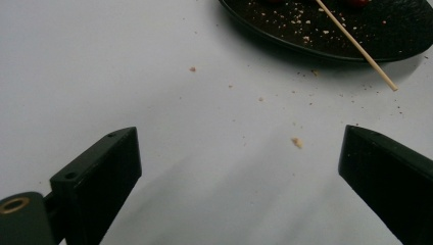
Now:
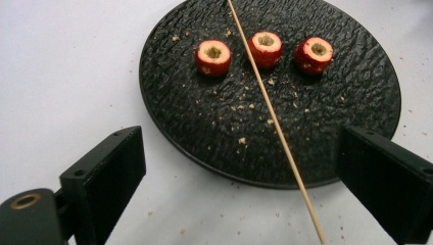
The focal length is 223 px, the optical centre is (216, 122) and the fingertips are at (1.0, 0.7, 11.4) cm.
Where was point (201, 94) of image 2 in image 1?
[265, 11]
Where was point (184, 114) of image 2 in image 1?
[254, 18]
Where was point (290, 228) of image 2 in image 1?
[354, 104]
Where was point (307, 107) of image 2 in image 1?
[355, 27]
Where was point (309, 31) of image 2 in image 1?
out of view
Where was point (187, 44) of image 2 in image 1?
out of view
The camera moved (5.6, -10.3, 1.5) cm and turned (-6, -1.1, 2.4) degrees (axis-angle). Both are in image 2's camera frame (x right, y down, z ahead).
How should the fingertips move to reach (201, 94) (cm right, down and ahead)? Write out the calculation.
Match in image 1: (265, 11)
Lens distortion: small
With the camera's turn undone = (265, 11) rotated by (6, 1.1, -2.4) degrees = (267, -23)
Parallax in y = -23 − 94 = -117 px
Pixels from centre = -23 − 122 = -145 px
Depth = (focal length × move down − pixels from centre × move ahead) ÷ parallax = (223 × (-10.3) − (-145) × 1.5) ÷ (-117) = (-2296.9 − (-217.5)) ÷ (-117) = -2079.4 ÷ (-117) = 17.8 cm
Right of the camera = (x − centre x) × depth ÷ focal length = (201 − 216) × 17.8 ÷ 223 = -1.2 cm
Down from the camera = (y − centre y) × depth ÷ focal length = (94 − 122) × 17.8 ÷ 223 = -2.2 cm
Offset = (right, down, depth) − fingertips = (-1.2, -2.2, 17.8) − (1.0, 0.7, 11.4) = (-2.2, -2.9, 6.4) cm
Between the fingers? no
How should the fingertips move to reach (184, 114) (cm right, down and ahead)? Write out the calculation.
Match in image 1: (254, 18)
Lens distortion: small
With the camera's turn undone = (254, 18) rotated by (6, 1.1, -2.4) degrees = (256, -14)
Parallax in y = -14 − 114 = -128 px
Pixels from centre = -14 − 122 = -136 px
Depth = (focal length × move down − pixels from centre × move ahead) ÷ parallax = (223 × (-10.3) − (-136) × 1.5) ÷ (-128) = (-2296.9 − (-204)) ÷ (-128) = -2092.9 ÷ (-128) = 16.4 cm
Right of the camera = (x − centre x) × depth ÷ focal length = (184 − 216) × 16.4 ÷ 223 = -2.4 cm
Down from the camera = (y − centre y) × depth ÷ focal length = (114 − 122) × 16.4 ÷ 223 = -0.6 cm
Offset = (right, down, depth) − fingertips = (-2.4, -0.6, 16.4) − (1.0, 0.7, 11.4) = (-3.4, -1.3, 5.0) cm
Between the fingers? no
